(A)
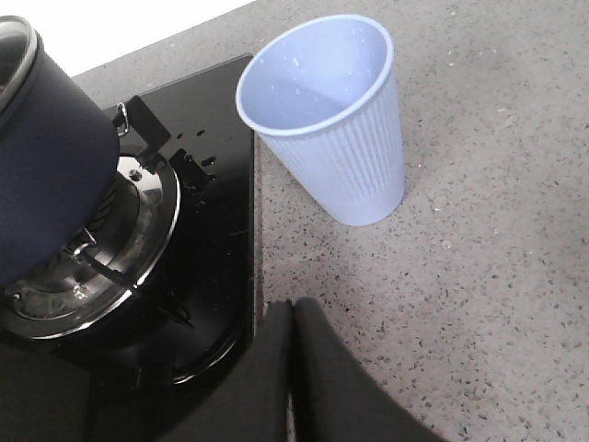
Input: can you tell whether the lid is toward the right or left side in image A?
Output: left
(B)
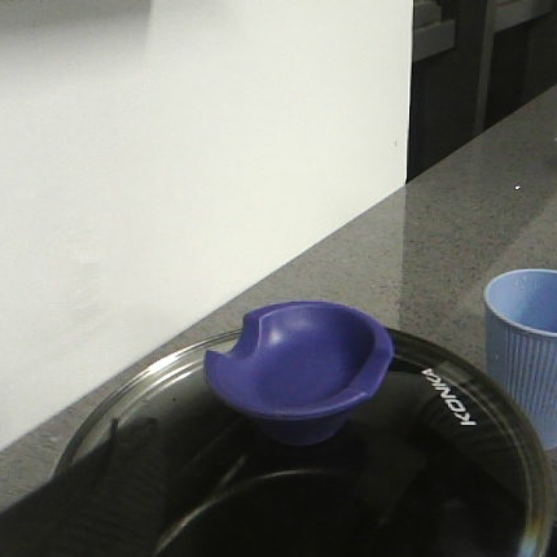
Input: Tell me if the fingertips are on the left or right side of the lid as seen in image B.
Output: left
